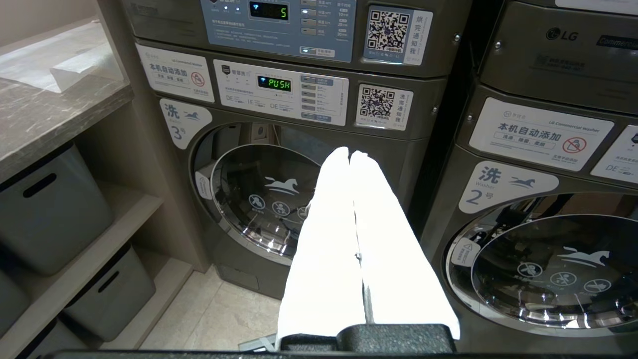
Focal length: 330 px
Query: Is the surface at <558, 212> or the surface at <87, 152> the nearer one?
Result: the surface at <558, 212>
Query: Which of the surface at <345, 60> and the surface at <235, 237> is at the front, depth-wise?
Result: the surface at <345, 60>
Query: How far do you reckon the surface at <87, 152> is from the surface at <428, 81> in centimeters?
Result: 103.7 cm
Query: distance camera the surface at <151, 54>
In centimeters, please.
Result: 69.3 cm
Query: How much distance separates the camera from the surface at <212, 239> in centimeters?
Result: 114.6 cm
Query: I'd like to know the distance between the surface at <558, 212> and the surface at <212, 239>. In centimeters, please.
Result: 99.6 cm
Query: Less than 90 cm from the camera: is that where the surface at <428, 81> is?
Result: yes
